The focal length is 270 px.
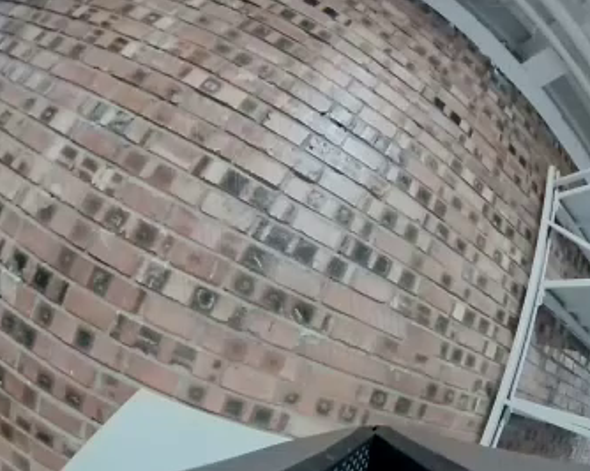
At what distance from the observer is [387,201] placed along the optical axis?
0.663 meters

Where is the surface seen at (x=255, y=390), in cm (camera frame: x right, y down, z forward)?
(-9.8, 31.8, 51.2)

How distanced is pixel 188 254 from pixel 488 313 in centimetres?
83.4

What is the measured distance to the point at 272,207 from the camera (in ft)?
1.993

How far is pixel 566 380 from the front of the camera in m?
0.660

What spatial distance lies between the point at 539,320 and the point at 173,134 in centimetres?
129.0

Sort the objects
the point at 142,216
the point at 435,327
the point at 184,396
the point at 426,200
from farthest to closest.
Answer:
the point at 426,200 > the point at 435,327 > the point at 142,216 > the point at 184,396

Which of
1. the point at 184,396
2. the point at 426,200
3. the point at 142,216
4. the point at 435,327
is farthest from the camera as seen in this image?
the point at 426,200

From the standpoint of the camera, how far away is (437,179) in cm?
71.1

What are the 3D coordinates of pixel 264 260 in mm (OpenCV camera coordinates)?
(-66, 51, 578)

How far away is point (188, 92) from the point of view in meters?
0.633

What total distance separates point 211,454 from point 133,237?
428mm

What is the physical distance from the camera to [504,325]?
65.3cm

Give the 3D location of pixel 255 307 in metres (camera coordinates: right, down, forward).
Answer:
(-0.086, 0.147, 0.553)

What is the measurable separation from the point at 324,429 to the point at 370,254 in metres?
0.432

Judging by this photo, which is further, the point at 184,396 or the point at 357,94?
the point at 357,94

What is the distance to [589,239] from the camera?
29.25 inches

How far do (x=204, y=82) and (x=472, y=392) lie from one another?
1129mm

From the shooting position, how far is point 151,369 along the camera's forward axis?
0.492 meters

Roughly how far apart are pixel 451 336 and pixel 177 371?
2.243 ft

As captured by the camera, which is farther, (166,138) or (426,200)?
(426,200)

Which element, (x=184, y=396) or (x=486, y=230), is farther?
(x=486, y=230)

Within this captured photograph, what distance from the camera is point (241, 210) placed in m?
0.594
